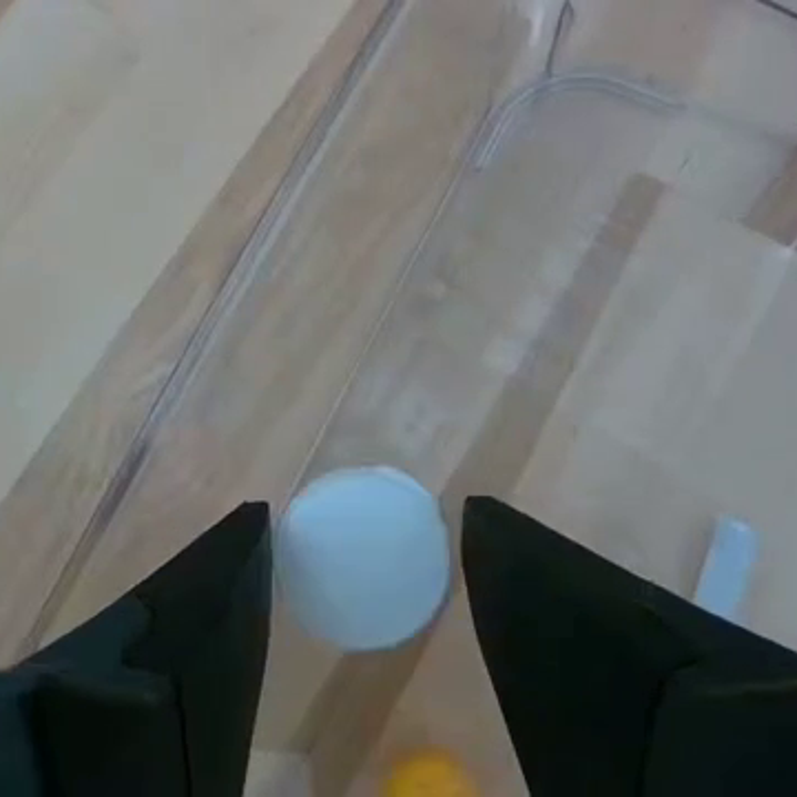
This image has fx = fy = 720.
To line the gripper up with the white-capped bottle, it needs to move 0.1 cm to the left.
